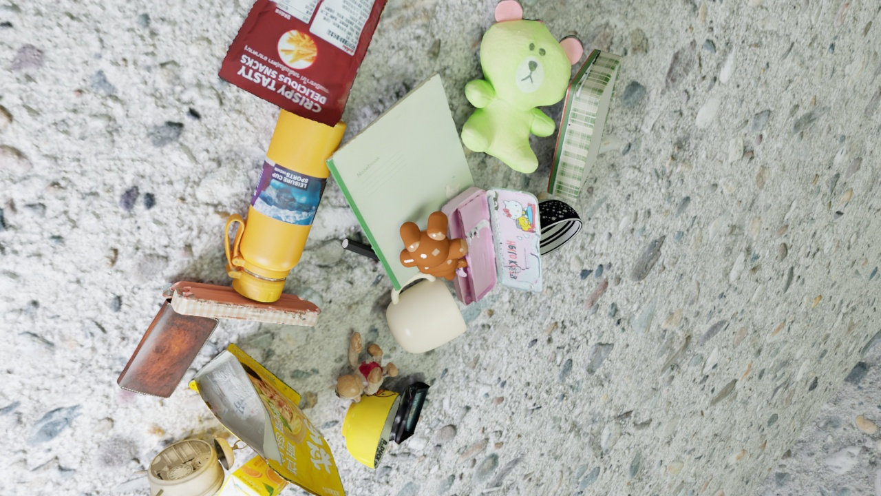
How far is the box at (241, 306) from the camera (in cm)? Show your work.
Endpoints: (162, 295), (319, 313)
True size ≈ 19.4 cm
Size in pixels = √((319 - 162)² + (313 - 295)²) = 158 px
Focal length ≈ 630 px
Distance = focal length · true size / size in pixels = 630 · 19.4 / 158 = 77.4 cm
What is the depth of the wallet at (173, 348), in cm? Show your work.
Endpoints: (118, 384), (217, 320)
True size ≈ 14.5 cm
Size in pixels = √((217 - 118)² + (384 - 320)²) = 118 px
Distance = focal length · true size / size in pixels = 630 · 14.5 / 118 = 77.4 cm
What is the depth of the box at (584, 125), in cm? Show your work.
Endpoints: (599, 49), (562, 200)
True size ≈ 22.7 cm
Size in pixels = √((599 - 562)² + (200 - 49)²) = 155 px
Distance = focal length · true size / size in pixels = 630 · 22.7 / 155 = 92.3 cm
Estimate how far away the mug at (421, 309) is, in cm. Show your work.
Endpoints: (415, 276), (448, 342)
True size ≈ 10.9 cm
Size in pixels = √((448 - 415)² + (342 - 276)²) = 74 px
Distance = focal length · true size / size in pixels = 630 · 10.9 / 74 = 92.8 cm
